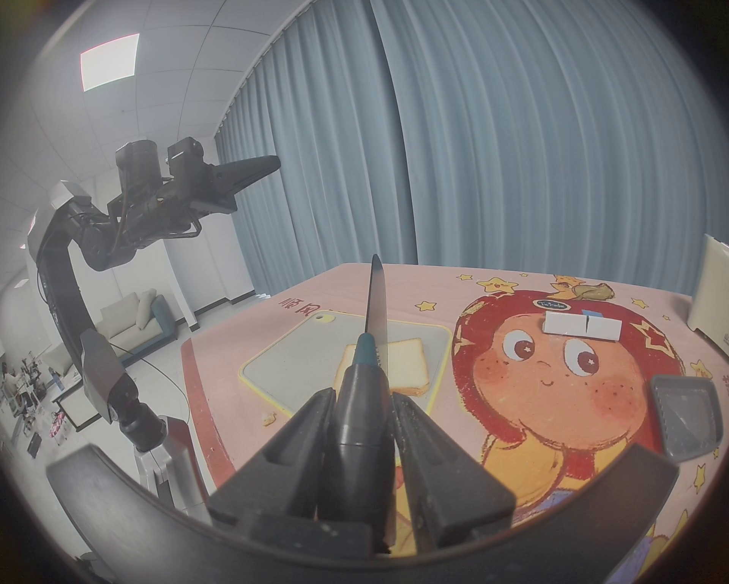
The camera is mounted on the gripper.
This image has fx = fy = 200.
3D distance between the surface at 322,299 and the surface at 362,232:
931mm
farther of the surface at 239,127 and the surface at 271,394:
the surface at 239,127
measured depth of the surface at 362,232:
1285mm
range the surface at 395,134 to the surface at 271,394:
1163mm
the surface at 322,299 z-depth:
455mm
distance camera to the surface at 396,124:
822mm
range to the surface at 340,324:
329mm
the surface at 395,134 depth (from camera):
845mm
